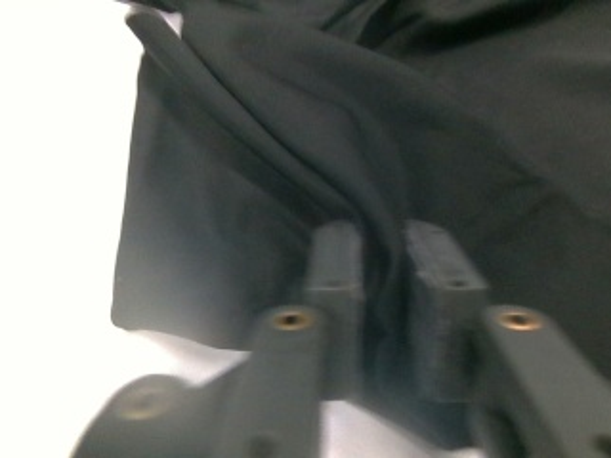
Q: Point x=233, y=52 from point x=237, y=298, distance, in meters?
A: About 0.106 m, straight-line.
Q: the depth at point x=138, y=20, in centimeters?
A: It's 17.8 cm away.
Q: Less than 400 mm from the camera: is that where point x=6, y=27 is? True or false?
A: True
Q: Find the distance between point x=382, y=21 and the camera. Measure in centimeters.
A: It's 17.5 cm away.
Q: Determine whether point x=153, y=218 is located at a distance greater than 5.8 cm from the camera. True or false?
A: True
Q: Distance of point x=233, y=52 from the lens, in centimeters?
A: Its depth is about 16.6 cm.
